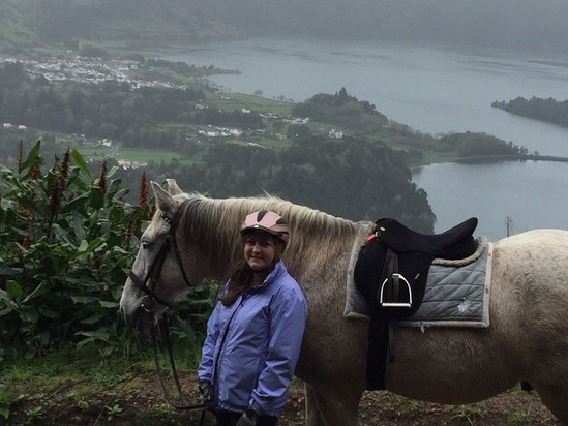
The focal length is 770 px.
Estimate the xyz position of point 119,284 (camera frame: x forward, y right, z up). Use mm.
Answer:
(6487, -1350, -588)

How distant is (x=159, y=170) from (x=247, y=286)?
8.44 metres

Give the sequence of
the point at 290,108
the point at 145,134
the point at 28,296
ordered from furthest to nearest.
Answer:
the point at 290,108 > the point at 145,134 > the point at 28,296

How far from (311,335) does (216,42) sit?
38606 millimetres

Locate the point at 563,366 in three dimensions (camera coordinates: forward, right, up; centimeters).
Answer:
(372, 137, -75)

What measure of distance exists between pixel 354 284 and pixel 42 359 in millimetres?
3467

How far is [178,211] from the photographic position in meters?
4.23

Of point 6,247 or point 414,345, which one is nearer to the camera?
point 414,345

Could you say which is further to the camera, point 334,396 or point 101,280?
point 101,280

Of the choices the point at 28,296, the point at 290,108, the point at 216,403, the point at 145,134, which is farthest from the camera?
the point at 290,108

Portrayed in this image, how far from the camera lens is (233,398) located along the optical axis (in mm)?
3671

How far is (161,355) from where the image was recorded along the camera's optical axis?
6466 mm

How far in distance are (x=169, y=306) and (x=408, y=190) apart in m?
7.62

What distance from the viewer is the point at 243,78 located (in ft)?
98.8

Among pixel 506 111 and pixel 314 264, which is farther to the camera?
pixel 506 111

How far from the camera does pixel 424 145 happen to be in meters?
17.2

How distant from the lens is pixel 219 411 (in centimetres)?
377

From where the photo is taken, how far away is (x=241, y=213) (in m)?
4.13

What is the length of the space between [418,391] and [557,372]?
2.29ft

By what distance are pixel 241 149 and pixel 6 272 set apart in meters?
7.40

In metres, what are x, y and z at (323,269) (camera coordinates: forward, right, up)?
(4.03, 0.21, -0.29)

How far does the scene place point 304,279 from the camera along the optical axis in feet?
13.2

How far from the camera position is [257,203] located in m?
4.18
